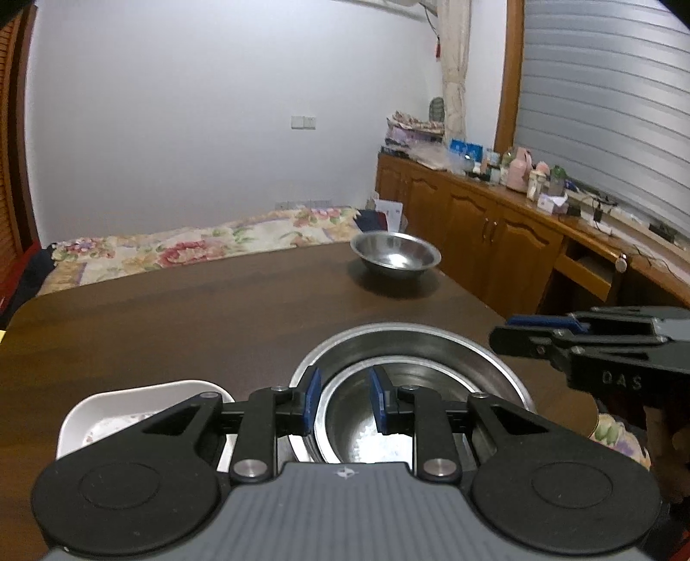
Give the pixel coordinates of a steel plate. Don't guess: give "unknown" if it isn't shown.
(431,341)
does the surface at (364,208) sit further than 530 cm away from the lens
Nope.
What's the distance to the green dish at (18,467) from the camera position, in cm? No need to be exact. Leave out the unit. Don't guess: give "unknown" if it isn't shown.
unknown
Distance, the surface at (363,139) to the surface at (111,116), in cm? No need to be exact. Leave out the unit.
169
